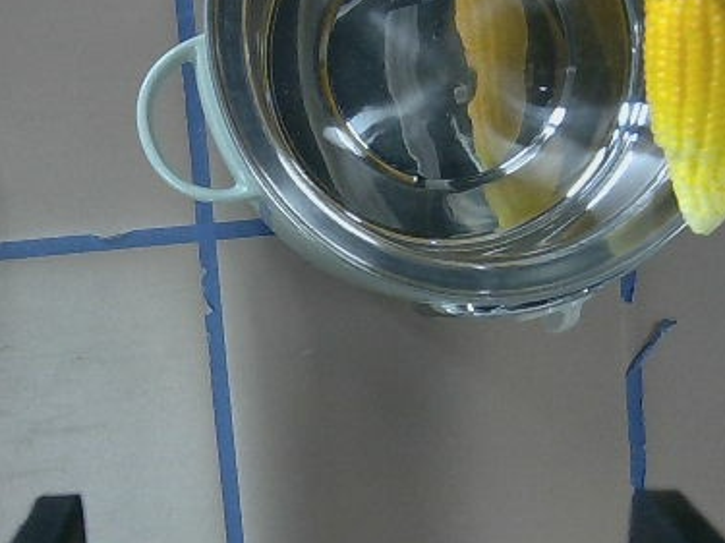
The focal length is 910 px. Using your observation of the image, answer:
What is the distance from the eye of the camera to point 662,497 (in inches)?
5.54

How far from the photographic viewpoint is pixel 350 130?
47.7cm

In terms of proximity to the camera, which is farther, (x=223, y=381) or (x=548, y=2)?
(x=223, y=381)

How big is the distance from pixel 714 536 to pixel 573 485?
42.7 cm

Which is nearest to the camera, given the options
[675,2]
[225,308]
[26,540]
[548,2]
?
[26,540]

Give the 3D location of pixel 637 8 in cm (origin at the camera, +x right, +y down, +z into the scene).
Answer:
(13.1, -12.6, 45.1)

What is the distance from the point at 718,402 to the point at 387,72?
27.6 cm

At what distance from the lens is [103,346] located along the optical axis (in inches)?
19.77

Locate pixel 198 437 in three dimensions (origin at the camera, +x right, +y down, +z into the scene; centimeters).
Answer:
(-9.4, 9.6, 51.2)

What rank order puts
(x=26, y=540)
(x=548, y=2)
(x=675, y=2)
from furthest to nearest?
(x=548, y=2) → (x=675, y=2) → (x=26, y=540)

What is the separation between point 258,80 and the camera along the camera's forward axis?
38.0 centimetres

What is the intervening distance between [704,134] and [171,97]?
0.29 metres

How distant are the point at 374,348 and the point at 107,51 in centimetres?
22.3

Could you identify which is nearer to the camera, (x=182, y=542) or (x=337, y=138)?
(x=337, y=138)

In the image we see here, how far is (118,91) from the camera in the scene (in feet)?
1.62

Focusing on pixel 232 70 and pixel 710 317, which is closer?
pixel 232 70

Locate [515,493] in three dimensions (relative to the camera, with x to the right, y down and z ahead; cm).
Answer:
(8.9, 13.1, 53.6)

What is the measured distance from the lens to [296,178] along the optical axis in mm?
379

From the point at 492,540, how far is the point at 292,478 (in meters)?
0.12

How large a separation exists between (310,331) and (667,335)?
0.21m

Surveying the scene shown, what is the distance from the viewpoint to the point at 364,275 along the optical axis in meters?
0.39

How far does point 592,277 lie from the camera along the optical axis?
1.273 feet

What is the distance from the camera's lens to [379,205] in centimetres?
47.0
